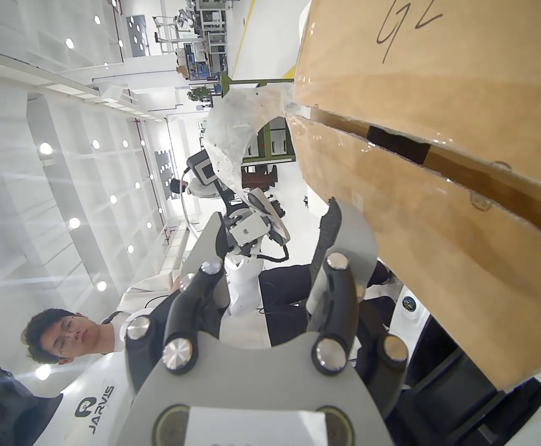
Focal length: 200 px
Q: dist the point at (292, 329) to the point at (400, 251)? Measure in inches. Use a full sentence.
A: The straight-line distance between the point at (292, 329) and the point at (400, 251) is 28.3 in.
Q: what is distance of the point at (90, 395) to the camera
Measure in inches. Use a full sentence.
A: The camera depth at the point at (90, 395) is 12.4 in.
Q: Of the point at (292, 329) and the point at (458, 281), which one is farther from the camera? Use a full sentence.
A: Given the point at (458, 281) and the point at (292, 329), the farther one from the lens is the point at (292, 329).
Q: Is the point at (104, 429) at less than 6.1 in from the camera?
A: no
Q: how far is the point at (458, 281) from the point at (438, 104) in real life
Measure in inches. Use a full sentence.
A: Between the point at (438, 104) and the point at (458, 281), the distance is 3.9 in.
